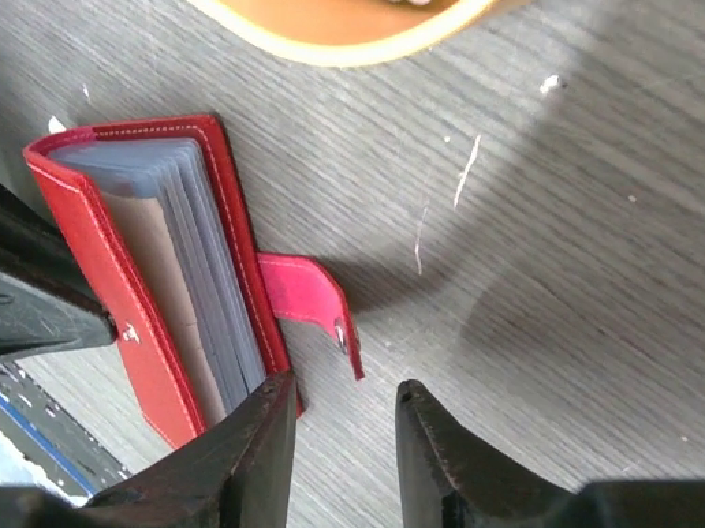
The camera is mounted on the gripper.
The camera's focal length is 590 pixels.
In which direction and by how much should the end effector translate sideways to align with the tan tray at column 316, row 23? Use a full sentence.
The TCP must translate sideways to align with the tan tray, by 0.3 centimeters left.

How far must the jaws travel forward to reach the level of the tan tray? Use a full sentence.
Ignoring sideways offset, the tan tray is ahead of the fingertips along the gripper's pointing direction by 1.0 centimeters.

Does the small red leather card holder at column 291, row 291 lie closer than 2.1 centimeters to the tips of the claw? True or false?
false

